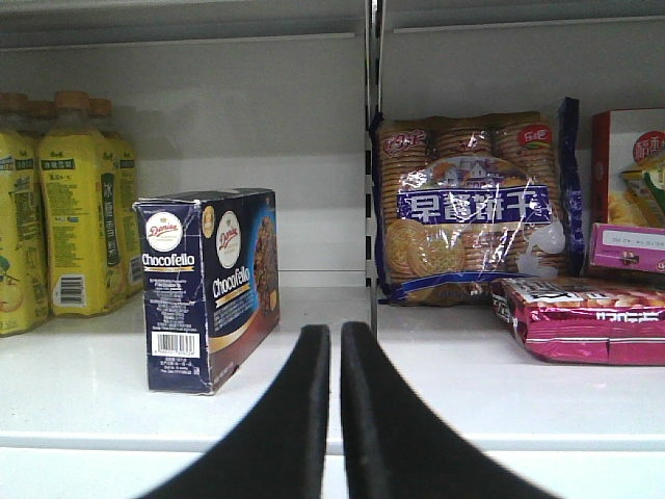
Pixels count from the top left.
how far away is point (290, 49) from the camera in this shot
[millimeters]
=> Roughly 567 mm.
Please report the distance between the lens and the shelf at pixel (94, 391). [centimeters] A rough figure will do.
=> The shelf at pixel (94, 391) sits about 33 cm away.
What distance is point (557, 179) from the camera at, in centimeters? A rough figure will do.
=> Roughly 50 cm from the viewpoint.
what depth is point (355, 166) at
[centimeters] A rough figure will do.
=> Point (355, 166) sits about 58 cm away.
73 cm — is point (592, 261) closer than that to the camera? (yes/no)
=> yes
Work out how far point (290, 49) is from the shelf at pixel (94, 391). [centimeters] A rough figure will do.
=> Roughly 40 cm in a straight line.
